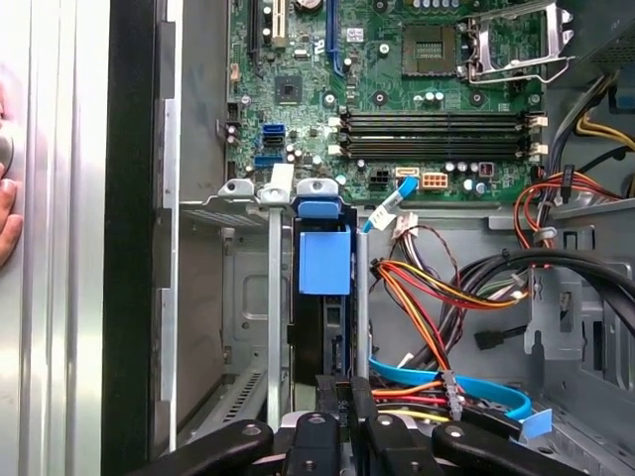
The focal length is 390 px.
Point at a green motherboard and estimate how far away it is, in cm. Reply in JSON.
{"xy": [367, 68], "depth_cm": 30.7}
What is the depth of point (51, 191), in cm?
33.3
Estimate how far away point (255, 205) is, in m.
0.184
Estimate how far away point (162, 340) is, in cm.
15.5
